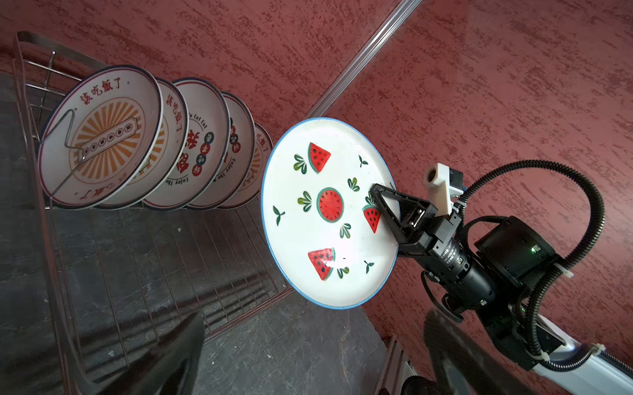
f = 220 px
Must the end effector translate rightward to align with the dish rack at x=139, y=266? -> no
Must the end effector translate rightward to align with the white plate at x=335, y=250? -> yes
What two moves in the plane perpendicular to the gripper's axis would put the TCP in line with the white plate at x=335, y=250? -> right 2.5 cm, down 7.9 cm
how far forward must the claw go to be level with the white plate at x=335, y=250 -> 13.9 cm
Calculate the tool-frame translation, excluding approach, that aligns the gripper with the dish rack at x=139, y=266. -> left 23.6 cm, down 12.8 cm
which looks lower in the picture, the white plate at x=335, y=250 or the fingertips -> the fingertips
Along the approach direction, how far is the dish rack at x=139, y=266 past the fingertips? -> 16.6 cm
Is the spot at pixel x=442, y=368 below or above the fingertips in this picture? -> below
